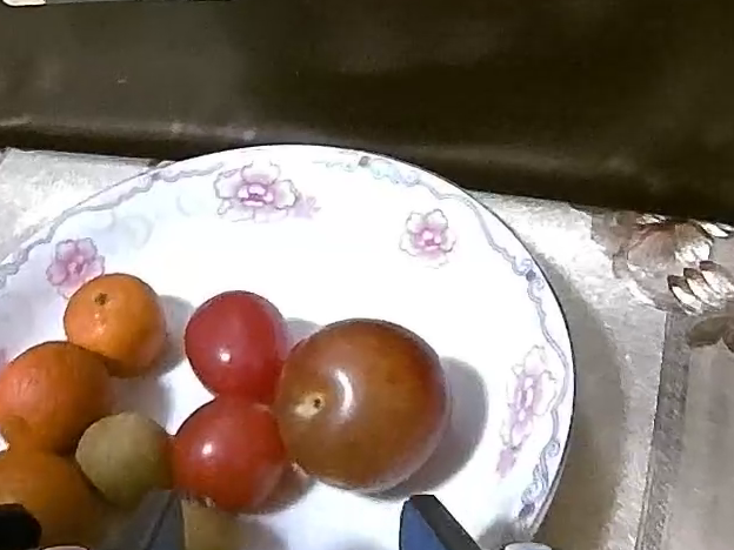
Operator: If the image were spun a whole turn in its own plane, would the dark reddish-brown round fruit at (362, 400) lie to the right or left of the dark red tomato at (226, 453)?
(a) left
(b) right
Robot: b
Operator: To touch the dark red tomato at (226, 453) and then the dark reddish-brown round fruit at (362, 400), should the gripper travel to the left or right?
(a) left
(b) right
Robot: b
